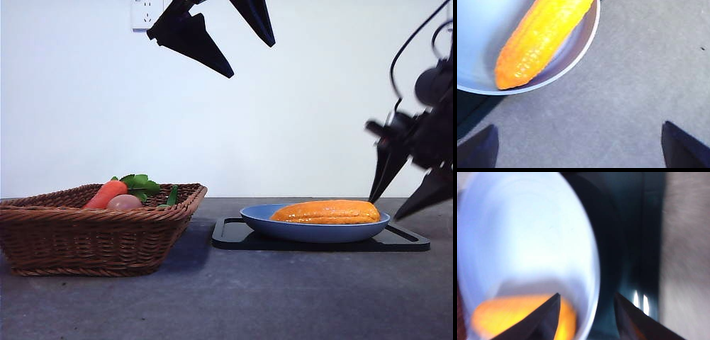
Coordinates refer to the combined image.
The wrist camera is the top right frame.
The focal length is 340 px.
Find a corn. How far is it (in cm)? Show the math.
Position in the image: (545, 28)
Edge pixels: (523, 18), (560, 46)
Apparent size = sqrt((560 - 523)^2 + (46 - 18)^2) = 46 px
Physical size ≈ 4.4 cm
Distance = focal length * physical size / apparent size = 340 * 4.4 / 46 = 32.5 cm
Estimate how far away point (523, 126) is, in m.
0.33
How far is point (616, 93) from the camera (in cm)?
36.4
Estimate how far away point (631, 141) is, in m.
0.35
